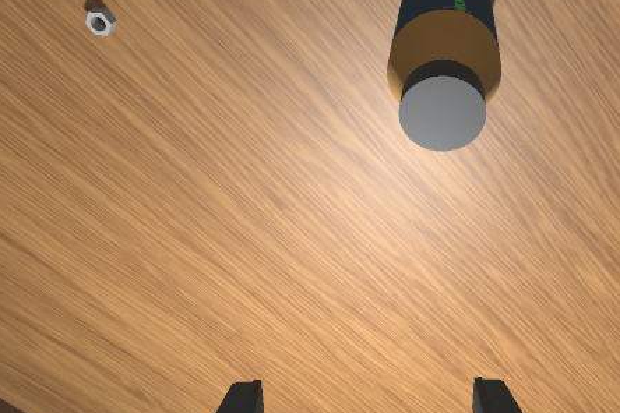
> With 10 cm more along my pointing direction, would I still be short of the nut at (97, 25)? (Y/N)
Y.
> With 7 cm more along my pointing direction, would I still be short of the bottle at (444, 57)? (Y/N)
Y.
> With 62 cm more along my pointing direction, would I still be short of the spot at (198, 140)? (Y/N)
N.
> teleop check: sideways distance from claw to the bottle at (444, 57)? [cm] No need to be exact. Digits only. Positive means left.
-3
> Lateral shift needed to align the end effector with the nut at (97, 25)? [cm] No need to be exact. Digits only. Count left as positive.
15
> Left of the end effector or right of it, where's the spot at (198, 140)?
left
